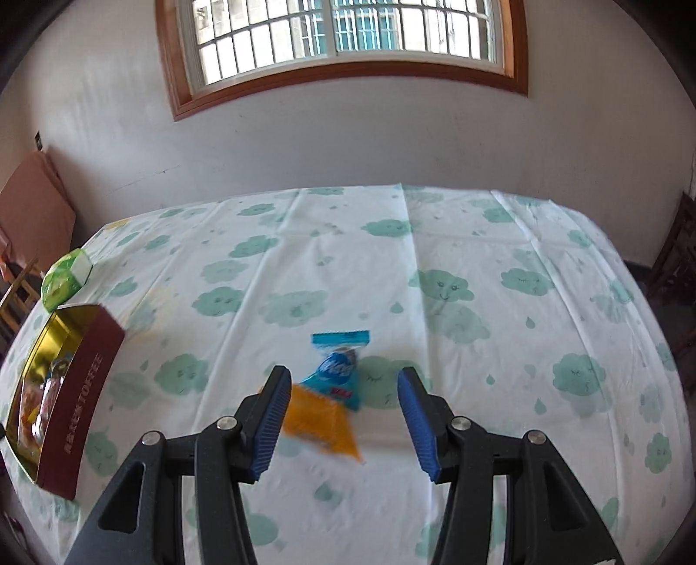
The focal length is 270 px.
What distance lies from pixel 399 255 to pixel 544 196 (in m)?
1.141

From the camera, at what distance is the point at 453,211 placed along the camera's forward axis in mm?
360

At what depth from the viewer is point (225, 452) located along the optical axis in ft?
0.197

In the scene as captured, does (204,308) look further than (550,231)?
No

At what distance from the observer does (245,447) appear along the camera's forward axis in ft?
0.211

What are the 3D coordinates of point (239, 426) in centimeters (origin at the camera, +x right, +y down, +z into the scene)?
(-3.1, 3.8, 7.1)

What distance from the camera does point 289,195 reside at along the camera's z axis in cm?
44.5

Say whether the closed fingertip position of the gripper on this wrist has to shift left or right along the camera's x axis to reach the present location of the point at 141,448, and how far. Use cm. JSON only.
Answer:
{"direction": "left", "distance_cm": 6.1}

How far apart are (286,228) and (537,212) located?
0.418m

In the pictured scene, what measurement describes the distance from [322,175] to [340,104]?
12.58 inches

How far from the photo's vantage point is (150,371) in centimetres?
21.1

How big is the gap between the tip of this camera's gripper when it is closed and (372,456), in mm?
73

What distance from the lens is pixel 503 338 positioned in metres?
0.204

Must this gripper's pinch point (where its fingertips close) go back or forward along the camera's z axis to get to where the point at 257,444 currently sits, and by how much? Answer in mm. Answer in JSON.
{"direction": "back", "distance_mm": 63}

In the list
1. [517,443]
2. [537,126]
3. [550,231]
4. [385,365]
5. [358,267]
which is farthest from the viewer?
[537,126]

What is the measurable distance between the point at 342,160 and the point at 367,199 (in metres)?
0.720

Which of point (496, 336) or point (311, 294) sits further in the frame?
point (311, 294)

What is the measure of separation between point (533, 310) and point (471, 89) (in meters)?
0.978

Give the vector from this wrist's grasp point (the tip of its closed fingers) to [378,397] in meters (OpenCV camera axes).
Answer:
(0.024, 0.033, 0.055)

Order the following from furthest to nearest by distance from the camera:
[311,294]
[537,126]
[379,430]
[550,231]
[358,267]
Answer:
[537,126]
[550,231]
[358,267]
[311,294]
[379,430]

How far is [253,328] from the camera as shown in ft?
0.785

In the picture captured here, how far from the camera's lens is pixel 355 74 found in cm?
72.3

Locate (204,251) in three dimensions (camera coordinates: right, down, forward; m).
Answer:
(-0.200, -0.071, 0.346)

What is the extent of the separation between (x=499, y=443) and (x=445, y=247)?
0.269m

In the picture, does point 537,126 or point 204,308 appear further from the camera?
point 537,126

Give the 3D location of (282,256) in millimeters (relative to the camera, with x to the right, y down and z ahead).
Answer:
(-72, -54, 312)

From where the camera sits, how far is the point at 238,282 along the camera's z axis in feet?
0.946
